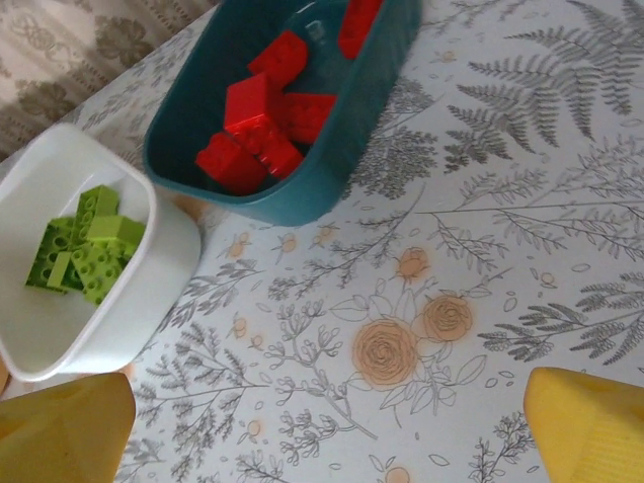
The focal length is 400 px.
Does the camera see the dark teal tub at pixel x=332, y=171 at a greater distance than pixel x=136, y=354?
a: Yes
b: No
b
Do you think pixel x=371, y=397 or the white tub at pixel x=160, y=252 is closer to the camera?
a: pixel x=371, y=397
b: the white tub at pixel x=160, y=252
a
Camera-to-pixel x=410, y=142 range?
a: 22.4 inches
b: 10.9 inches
b
